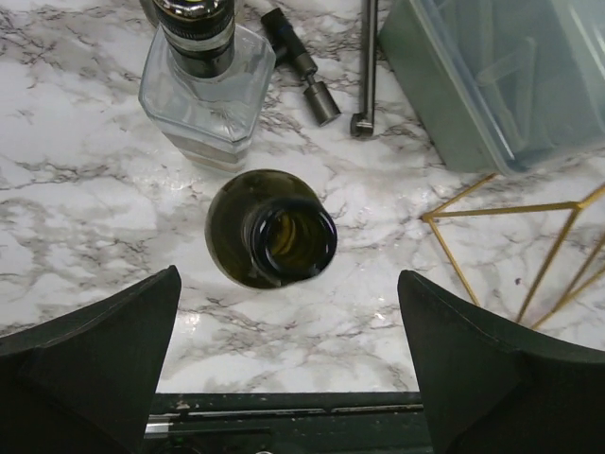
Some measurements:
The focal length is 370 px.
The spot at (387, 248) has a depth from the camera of 430 millimetres.
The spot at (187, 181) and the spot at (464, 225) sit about 325 millimetres from each other.
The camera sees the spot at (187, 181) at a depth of 387 millimetres.
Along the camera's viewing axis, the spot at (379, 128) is 424 millimetres out.
